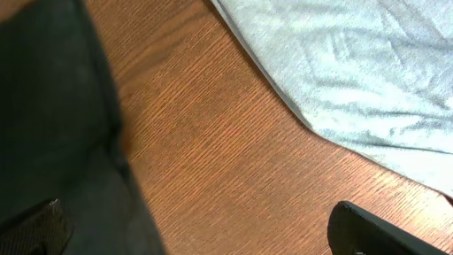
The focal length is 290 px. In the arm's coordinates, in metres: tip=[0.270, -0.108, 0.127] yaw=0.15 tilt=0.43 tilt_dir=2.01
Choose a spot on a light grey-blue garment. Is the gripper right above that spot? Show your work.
Light grey-blue garment: at (355, 22)
Going straight down, the gripper lands at: (219, 149)
Offset right in the picture ≈ 0.098 m
Offset up in the picture ≈ 0.097 m
Picture right, in the arm's axes = (cos(yaw), sin(yaw)) = (cos(0.15), sin(0.15)) = (0.989, 0.149)
Picture up, in the arm's axes = (-sin(yaw), cos(yaw)) = (-0.149, 0.989)
Move = offset right × picture right + offset up × picture up = 0.098 × (0.989, 0.149) + 0.097 × (-0.149, 0.989) = (0.082, 0.111) m
New position = tip + move = (0.270, -0.108) + (0.082, 0.111) = (0.352, 0.003) m
Distance to move = √(0.082² + 0.111²) = 0.138 m
Lined up (within 0.02 m)? 0.138 ≥ 0.02, so no
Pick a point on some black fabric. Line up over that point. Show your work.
Black fabric: at (19, 113)
Going straight down, the gripper lands at: (219, 149)
Offset right in the picture ≈ -0.178 m
Offset up in the picture ≈ 0.028 m
Picture right, in the arm's axes = (cos(yaw), sin(yaw)) = (cos(0.15), sin(0.15)) = (0.989, 0.149)
Picture up, in the arm's axes = (-sin(yaw), cos(yaw)) = (-0.149, 0.989)
Move = offset right × picture right + offset up × picture up = -0.178 × (0.989, 0.149) + 0.028 × (-0.149, 0.989) = (-0.180, 0.001) m
New position = tip + move = (0.270, -0.108) + (-0.180, 0.001) = (0.090, -0.107) m
Distance to move = √((-0.180)² + 0.001²) = 0.180 m
Lined up before moving (within 0.02 m)? 0.180 ≥ 0.02, so no
